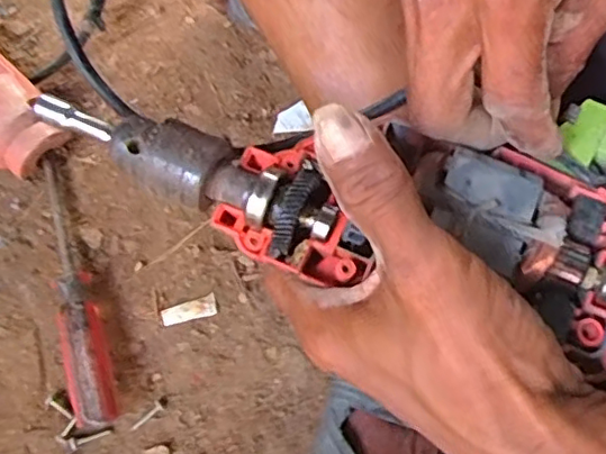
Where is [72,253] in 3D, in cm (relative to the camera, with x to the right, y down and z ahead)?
(-12.8, 1.5, 35.6)

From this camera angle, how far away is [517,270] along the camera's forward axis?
0.228 m

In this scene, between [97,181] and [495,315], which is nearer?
[495,315]

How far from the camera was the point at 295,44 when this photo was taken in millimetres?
300

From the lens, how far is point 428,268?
0.631 ft

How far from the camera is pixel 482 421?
0.195 m

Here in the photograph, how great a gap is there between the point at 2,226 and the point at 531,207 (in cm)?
28.7

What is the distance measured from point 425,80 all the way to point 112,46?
24.4cm

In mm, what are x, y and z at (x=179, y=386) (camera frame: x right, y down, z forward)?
(-68, 88, 353)

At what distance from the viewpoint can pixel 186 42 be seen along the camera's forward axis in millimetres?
407

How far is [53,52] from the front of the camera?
0.394 m

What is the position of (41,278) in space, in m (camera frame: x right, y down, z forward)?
(-0.148, 0.029, 0.362)

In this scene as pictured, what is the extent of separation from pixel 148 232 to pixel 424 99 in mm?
198

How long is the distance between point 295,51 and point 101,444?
0.753 ft

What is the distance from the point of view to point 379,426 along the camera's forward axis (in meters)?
0.281

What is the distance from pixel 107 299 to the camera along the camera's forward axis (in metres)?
0.358

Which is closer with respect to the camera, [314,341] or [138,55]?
[314,341]

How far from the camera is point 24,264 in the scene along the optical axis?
363mm

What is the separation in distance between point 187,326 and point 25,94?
0.519 ft

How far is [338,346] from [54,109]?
0.156 meters

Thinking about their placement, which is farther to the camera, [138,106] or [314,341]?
[138,106]

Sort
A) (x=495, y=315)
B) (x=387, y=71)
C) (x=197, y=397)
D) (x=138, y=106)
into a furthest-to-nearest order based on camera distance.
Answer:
(x=138, y=106) > (x=197, y=397) > (x=387, y=71) > (x=495, y=315)

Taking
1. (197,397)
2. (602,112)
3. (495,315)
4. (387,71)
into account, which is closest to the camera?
(495,315)
